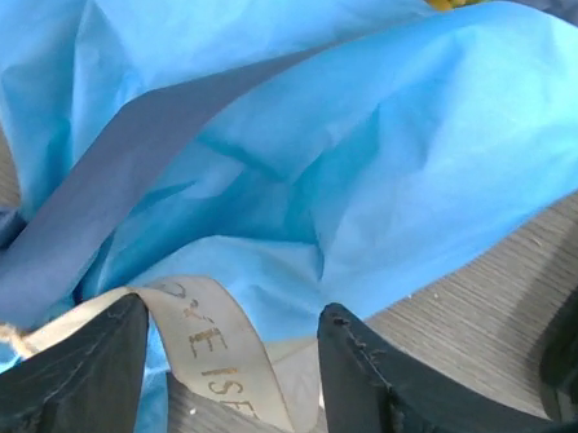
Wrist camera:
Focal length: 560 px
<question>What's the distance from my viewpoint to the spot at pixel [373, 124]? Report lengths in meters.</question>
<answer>Around 0.168 meters.</answer>
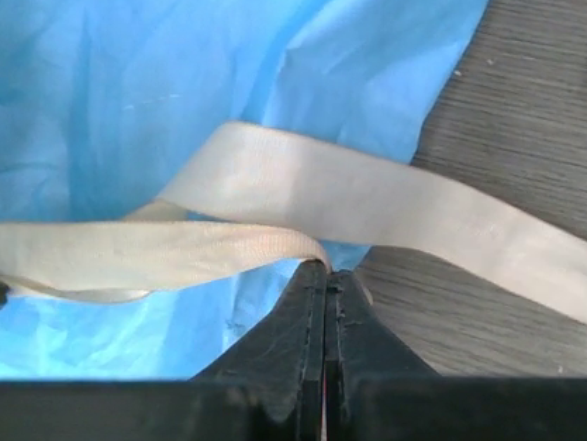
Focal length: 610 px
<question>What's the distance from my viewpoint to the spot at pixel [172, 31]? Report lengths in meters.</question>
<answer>Around 0.193 meters.</answer>
